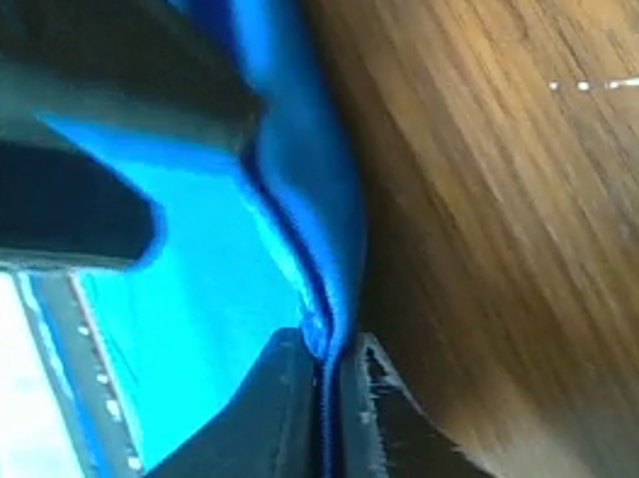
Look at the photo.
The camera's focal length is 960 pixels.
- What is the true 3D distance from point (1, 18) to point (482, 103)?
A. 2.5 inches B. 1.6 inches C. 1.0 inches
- A. 2.5 inches
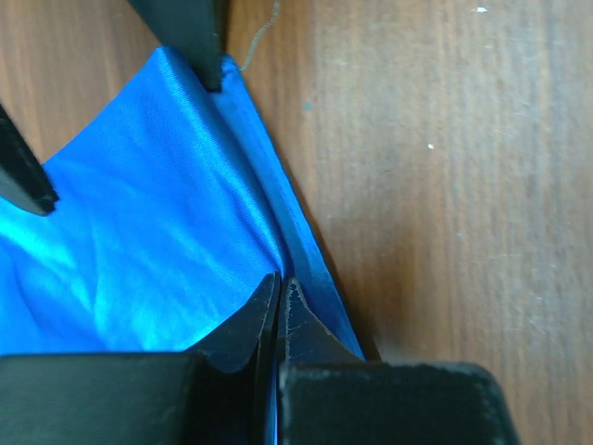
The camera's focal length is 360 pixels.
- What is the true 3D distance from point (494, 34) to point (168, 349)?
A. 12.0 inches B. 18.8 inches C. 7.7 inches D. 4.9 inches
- C. 7.7 inches
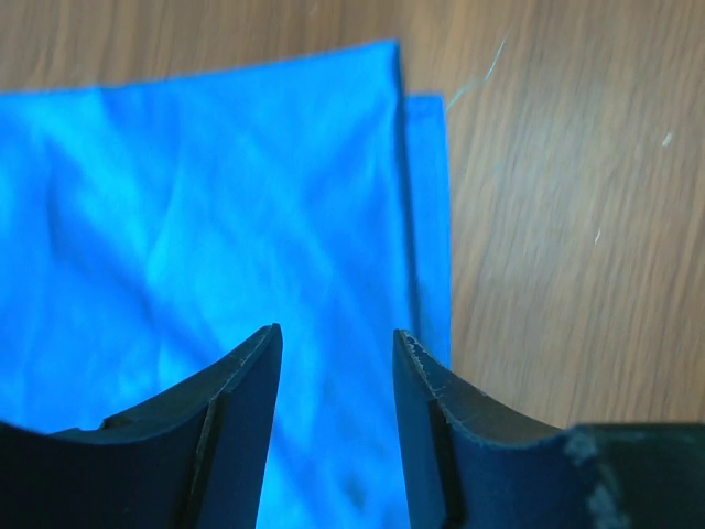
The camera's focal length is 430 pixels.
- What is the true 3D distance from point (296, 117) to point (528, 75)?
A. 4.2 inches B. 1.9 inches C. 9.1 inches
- A. 4.2 inches
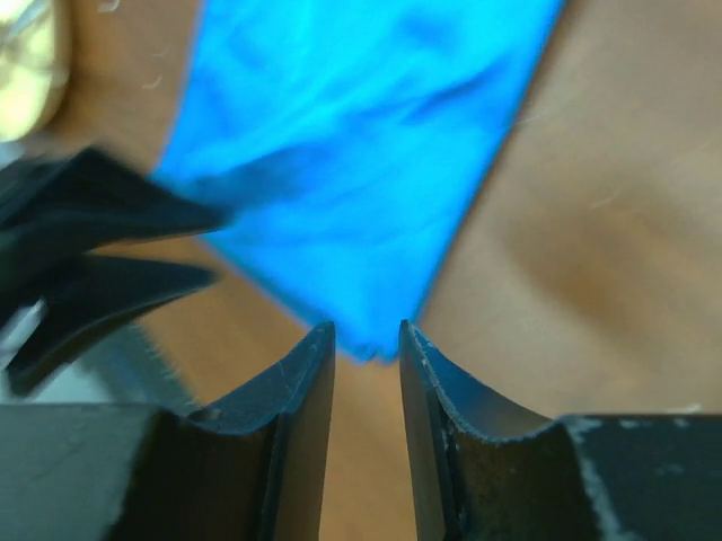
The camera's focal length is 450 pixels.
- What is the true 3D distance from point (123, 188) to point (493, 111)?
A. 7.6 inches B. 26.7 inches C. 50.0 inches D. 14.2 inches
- A. 7.6 inches
